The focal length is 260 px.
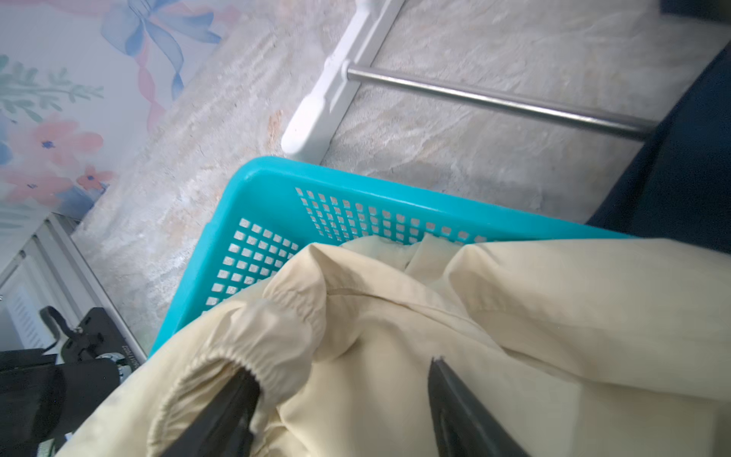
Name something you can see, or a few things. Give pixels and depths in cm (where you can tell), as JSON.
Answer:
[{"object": "cream shorts", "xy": [495, 316]}, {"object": "teal basket", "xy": [268, 181], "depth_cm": 20.8}]

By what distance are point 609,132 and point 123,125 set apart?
65.7 centimetres

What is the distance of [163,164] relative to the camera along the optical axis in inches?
15.28

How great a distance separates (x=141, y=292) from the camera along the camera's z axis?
337 mm

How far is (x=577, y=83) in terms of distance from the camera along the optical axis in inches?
10.39

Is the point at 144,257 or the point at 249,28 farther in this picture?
the point at 249,28

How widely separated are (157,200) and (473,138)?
16.82 inches

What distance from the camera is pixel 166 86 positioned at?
18.15 inches

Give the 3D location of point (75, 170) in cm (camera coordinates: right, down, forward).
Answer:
(-45.0, -9.0, 42.0)

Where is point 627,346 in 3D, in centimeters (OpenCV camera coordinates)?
(12.2, 4.8, 11.2)

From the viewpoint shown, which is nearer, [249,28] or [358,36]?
[358,36]

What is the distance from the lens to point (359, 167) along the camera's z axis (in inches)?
11.77

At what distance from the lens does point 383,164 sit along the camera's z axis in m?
0.29

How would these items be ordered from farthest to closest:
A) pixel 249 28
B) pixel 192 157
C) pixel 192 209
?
pixel 249 28
pixel 192 157
pixel 192 209

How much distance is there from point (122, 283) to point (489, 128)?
49.5 centimetres

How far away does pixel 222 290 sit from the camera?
0.21 meters

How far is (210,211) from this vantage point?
34.1 centimetres

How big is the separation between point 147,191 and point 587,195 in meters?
0.54
